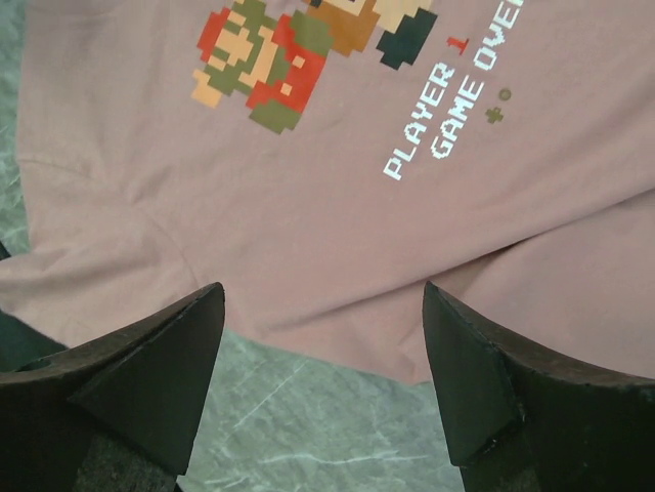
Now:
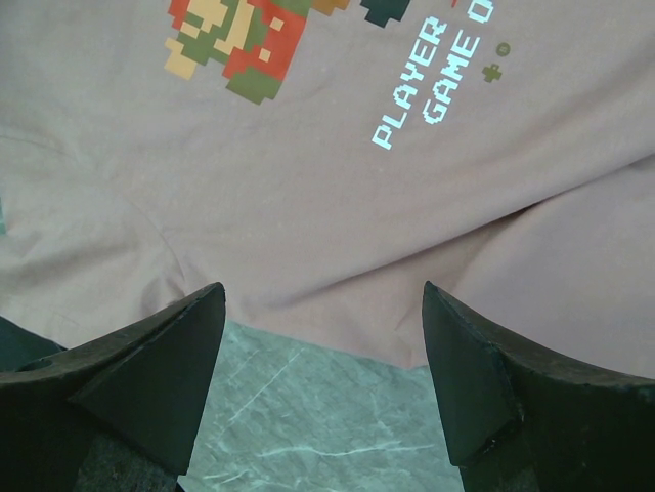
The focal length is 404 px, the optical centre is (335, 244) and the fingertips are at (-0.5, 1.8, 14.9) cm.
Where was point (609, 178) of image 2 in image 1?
[598, 215]
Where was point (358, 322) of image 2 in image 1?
[363, 338]
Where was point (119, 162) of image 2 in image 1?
[144, 184]
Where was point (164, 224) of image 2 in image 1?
[184, 243]
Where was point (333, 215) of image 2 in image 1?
[345, 239]
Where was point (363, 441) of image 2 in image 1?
[362, 450]
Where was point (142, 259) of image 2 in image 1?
[161, 275]
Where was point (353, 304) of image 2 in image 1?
[361, 324]
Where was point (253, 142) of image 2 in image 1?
[272, 169]
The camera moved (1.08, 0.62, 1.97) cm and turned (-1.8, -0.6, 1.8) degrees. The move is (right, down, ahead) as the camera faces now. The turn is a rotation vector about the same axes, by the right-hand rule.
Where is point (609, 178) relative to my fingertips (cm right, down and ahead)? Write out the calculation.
Same point in image 1: (598, 215)
Lens distortion: small
Corrected for the turn = (598, 215) rotated by (1.8, 0.6, -1.8) degrees = (604, 194)
Disparity in y = 194 - 178 = 16 px
Pixels from centre = 194 - 244 = -50 px
Depth = (focal length · move down - pixels from centre · move ahead) / disparity = (404 · 0.62 - (-50) · 1.97) / 16 = (250.48 - (-98.5)) / 16 = 348.98 / 16 = 21.8 cm
Right of the camera ≈ 15.0 cm
Down from the camera ≈ -3.6 cm
Offset = (right, down, depth) - fingertips = (15.0, -3.6, 21.8) - (-0.5, 1.8, 14.9) = (15.5, -5.4, 6.9) cm
Would the fingertips close on that exact spot? no
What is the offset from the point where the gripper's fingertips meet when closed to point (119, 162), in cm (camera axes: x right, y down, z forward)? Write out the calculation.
Same point in image 1: (144, 184)
Lens distortion: small
Corrected for the turn = (144, 184) rotated by (1.8, 0.6, -1.8) degrees = (146, 177)
Disparity in x = 146 - 119 = 27 px
Pixels from centre = 146 - 335 = -189 px
Depth = (focal length · move right - pixels from centre · move ahead) / disparity = (404 · 1.08 - (-189) · 1.97) / 27 = (436.32 - (-372.33)) / 27 = 808.65 / 27 = 29.9 cm
Right of the camera ≈ -16.2 cm
Down from the camera ≈ -6.1 cm
Offset = (right, down, depth) - fingertips = (-16.2, -6.1, 29.9) - (-0.5, 1.8, 14.9) = (-15.7, -7.9, 15.0) cm
Would the fingertips close on that exact spot? no
